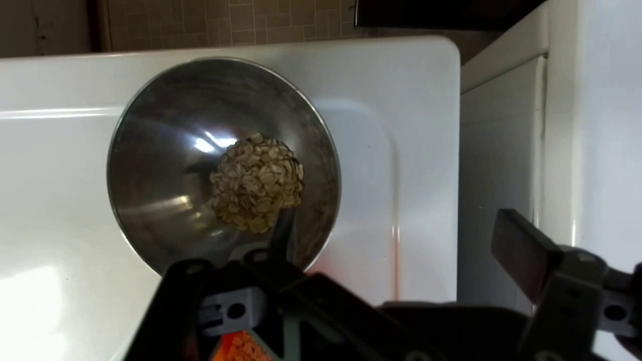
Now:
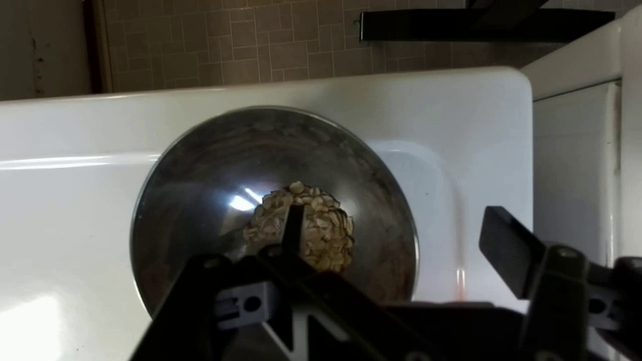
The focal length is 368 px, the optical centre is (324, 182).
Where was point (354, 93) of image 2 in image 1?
[308, 57]
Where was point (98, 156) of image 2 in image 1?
[86, 108]
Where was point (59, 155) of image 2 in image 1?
[52, 106]
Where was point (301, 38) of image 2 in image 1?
[298, 22]
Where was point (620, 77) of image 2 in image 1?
[547, 51]
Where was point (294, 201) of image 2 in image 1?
[254, 150]
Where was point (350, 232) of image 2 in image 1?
[301, 178]
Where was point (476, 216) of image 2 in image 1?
[410, 167]
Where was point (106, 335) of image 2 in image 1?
[92, 266]
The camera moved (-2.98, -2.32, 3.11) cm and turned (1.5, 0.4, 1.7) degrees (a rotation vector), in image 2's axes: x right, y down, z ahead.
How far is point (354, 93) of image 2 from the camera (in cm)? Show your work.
In image 1: (308, 57)
Lens distortion: small
Without the rotation = (308, 57) rotated by (-1.5, -0.4, -1.7) degrees = (302, 68)
Parallax in x = 302 - 354 = -52 px
Pixels from centre = 302 - 324 = -22 px
Depth = (focal length · move right - pixels from centre · move ahead) / parallax = (368 · (-2.98) - (-22) · 3.11) / (-52) = (-1096.64 - (-68.42)) / (-52) = -1028.22 / (-52) = 19.8 cm
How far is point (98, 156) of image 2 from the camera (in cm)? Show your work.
In image 1: (86, 108)
Lens distortion: small
Without the rotation = (86, 108) rotated by (-1.5, -0.4, -1.7) degrees = (82, 125)
Parallax in y = 125 - 156 = -31 px
Pixels from centre = 125 - 182 = -57 px
Depth = (focal length · move down - pixels from centre · move ahead) / parallax = (368 · (-2.32) - (-57) · 3.11) / (-31) = (-853.76 - (-177.27)) / (-31) = -676.49 / (-31) = 21.8 cm
